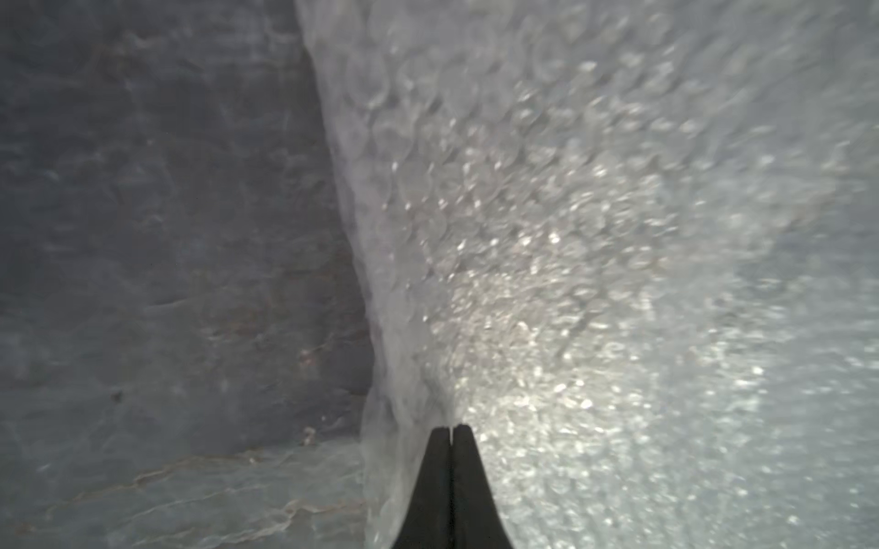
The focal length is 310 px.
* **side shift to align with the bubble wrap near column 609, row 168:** right: 0.045 metres
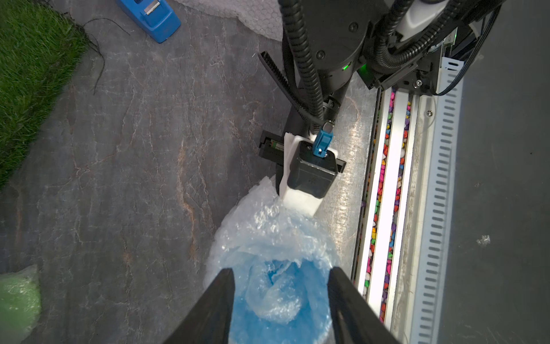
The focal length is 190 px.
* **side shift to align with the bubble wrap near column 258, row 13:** left: 0.032 metres
